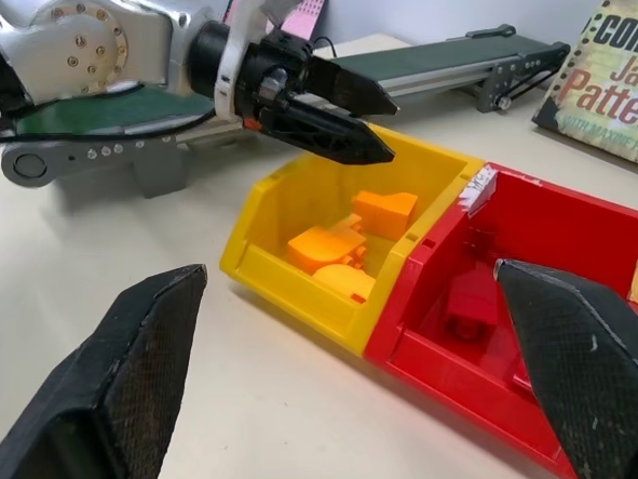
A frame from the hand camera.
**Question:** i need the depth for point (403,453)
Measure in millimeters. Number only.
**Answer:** 230

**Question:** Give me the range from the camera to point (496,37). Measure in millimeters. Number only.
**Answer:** 635

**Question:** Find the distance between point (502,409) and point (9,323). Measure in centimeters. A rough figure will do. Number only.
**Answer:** 31

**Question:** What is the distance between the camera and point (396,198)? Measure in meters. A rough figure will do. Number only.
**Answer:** 0.36

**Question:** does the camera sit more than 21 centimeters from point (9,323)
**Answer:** Yes.

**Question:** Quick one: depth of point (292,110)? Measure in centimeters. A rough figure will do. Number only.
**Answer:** 25

